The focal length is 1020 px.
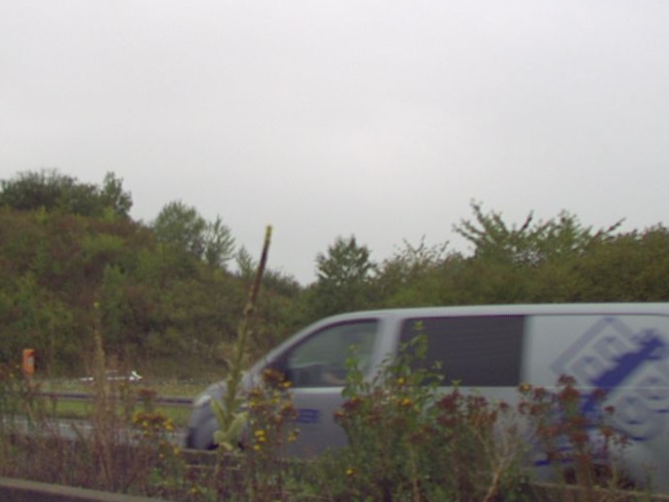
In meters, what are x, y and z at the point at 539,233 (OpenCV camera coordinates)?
(8.30, -0.67, 44.77)

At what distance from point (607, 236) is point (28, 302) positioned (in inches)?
1866

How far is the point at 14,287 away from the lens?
7445cm

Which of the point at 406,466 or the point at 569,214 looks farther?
the point at 569,214

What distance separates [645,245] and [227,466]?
110 feet

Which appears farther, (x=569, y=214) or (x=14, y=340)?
(x=14, y=340)

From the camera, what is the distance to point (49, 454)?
6490 millimetres

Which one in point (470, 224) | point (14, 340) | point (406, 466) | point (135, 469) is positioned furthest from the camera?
point (14, 340)

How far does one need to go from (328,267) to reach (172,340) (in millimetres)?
28074

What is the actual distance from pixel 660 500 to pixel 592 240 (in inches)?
1308

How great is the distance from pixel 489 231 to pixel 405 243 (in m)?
8.64

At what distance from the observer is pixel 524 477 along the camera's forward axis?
5117 mm

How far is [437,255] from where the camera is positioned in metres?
50.0

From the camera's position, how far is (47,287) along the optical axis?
7732cm

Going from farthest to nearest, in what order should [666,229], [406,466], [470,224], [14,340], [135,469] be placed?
[14,340]
[470,224]
[666,229]
[135,469]
[406,466]

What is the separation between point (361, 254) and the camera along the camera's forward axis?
51.3 meters

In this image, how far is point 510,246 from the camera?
143 ft

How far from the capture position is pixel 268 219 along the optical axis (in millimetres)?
4383

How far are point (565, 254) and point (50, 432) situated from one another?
35.9 metres

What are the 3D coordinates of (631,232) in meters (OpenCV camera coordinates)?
(10.44, -0.57, 39.24)

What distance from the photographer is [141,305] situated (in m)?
75.5

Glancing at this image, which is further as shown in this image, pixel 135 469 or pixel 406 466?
pixel 135 469

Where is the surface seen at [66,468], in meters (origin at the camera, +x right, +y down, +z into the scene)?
(-1.75, 1.38, 6.42)
